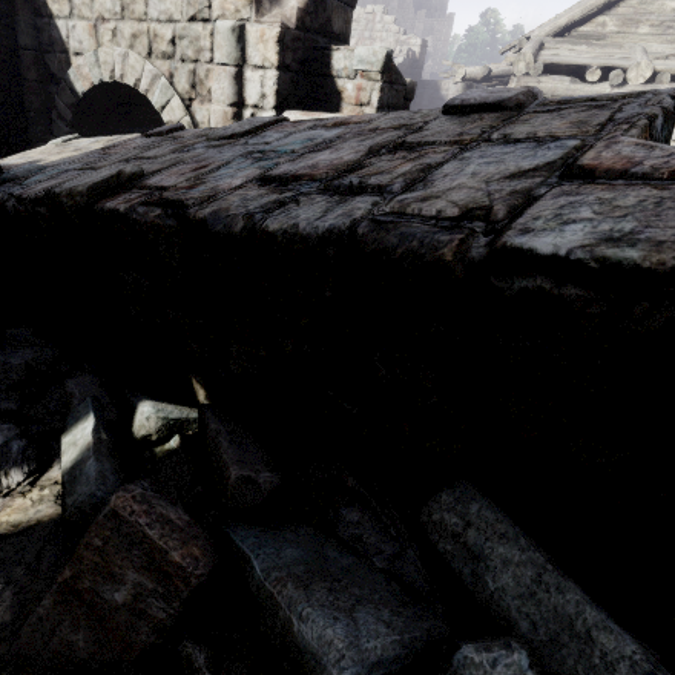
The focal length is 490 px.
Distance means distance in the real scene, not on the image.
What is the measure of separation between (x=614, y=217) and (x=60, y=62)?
9.92m

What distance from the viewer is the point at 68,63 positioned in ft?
26.0

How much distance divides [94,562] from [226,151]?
180 centimetres

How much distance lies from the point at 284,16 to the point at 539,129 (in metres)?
6.12

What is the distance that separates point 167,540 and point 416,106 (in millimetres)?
32529

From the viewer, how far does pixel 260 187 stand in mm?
1608

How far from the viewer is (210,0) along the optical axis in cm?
643

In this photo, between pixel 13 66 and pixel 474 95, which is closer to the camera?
pixel 474 95

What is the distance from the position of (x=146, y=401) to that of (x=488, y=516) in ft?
4.79

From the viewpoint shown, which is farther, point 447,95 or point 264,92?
point 447,95

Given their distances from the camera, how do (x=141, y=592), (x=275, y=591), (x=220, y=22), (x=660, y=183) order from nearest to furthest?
(x=660, y=183) < (x=275, y=591) < (x=141, y=592) < (x=220, y=22)

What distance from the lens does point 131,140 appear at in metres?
3.34

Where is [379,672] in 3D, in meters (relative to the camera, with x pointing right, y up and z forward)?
(0.08, -0.66, 0.98)

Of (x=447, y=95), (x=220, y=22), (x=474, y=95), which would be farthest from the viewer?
(x=447, y=95)

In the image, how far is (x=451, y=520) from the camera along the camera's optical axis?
126cm

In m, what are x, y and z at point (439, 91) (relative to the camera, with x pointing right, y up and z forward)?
(5.82, 14.47, 29.44)

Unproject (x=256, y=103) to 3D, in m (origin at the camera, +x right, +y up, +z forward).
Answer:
(-1.14, 3.24, 6.66)

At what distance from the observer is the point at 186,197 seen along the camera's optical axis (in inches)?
66.5

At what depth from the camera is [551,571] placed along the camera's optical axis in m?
1.10

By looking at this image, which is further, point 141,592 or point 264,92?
point 264,92

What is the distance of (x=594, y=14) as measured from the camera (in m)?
12.4

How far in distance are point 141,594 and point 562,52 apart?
45.5 ft

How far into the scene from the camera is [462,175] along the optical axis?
1.33 metres
